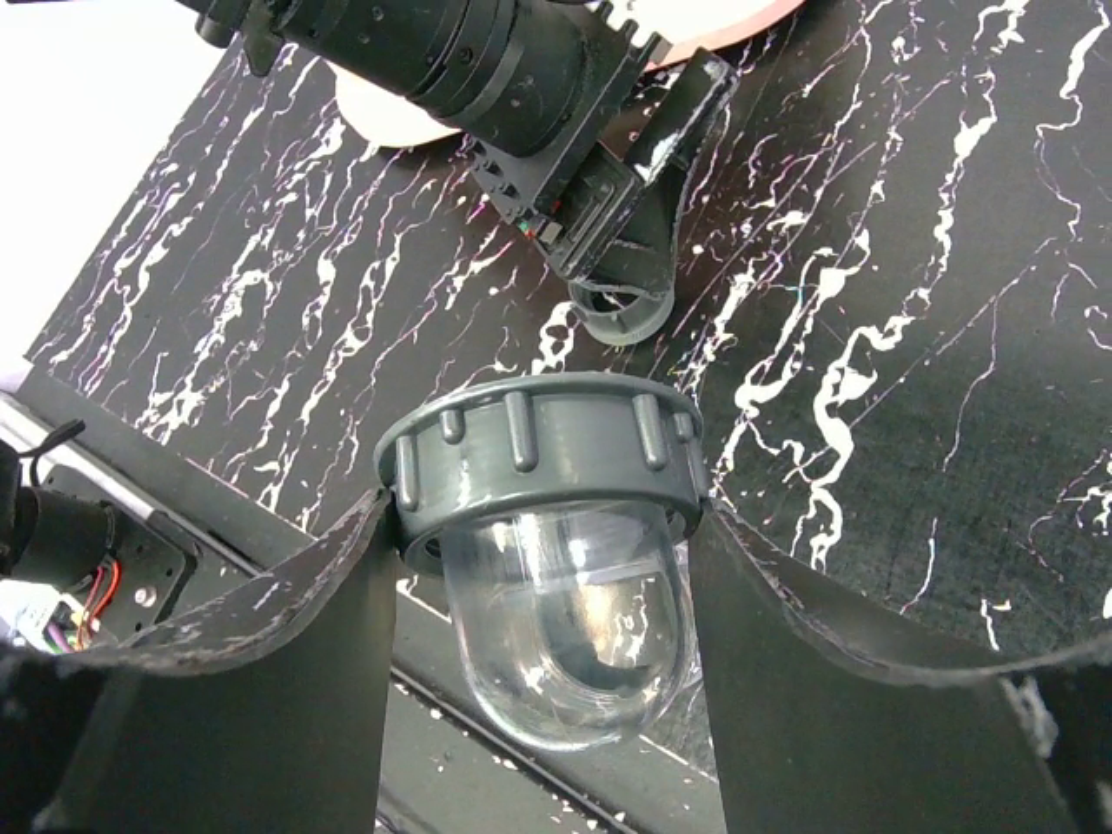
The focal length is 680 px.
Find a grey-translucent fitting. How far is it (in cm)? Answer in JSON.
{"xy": [553, 438], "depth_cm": 11.2}
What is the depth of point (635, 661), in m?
0.117
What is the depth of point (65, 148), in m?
0.650
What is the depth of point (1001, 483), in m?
0.301
